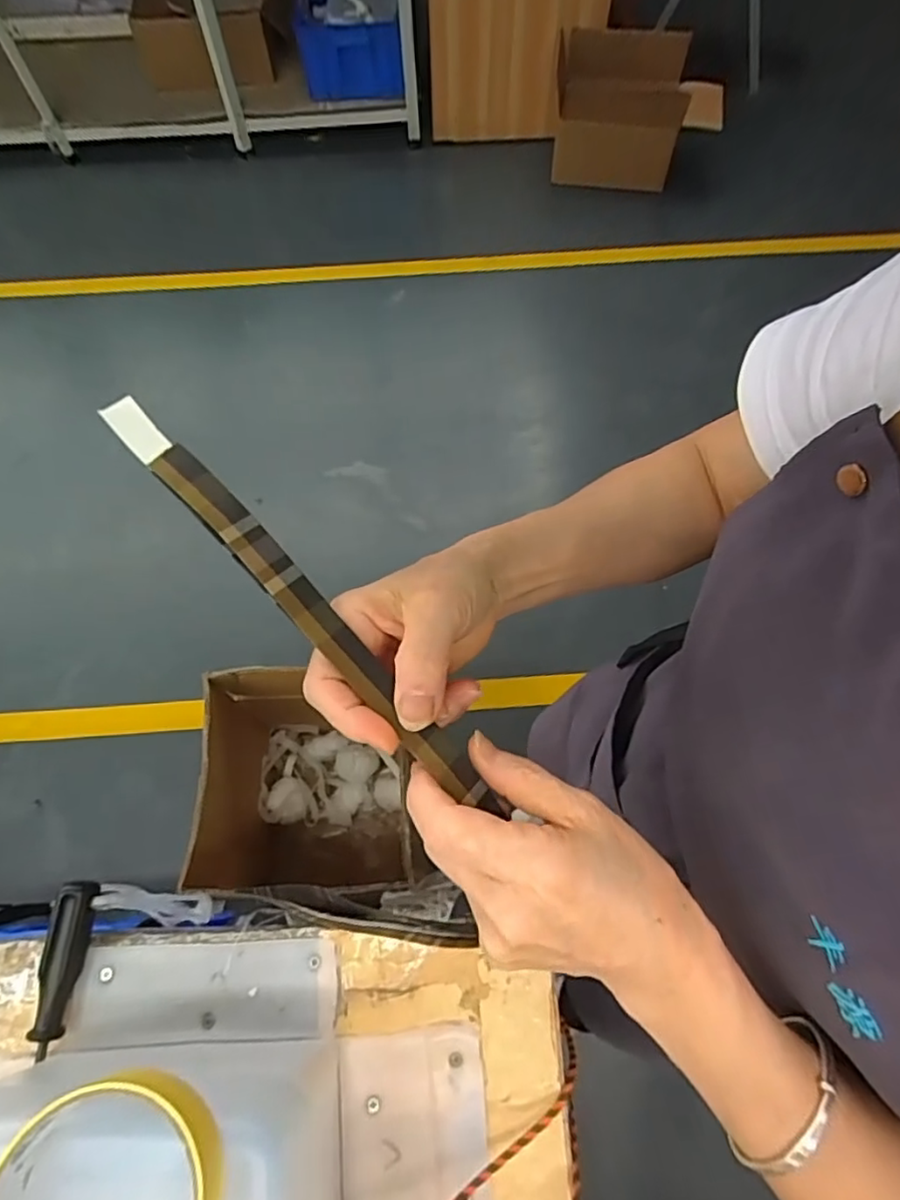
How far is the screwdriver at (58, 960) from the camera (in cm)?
38.9
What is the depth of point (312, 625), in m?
0.24
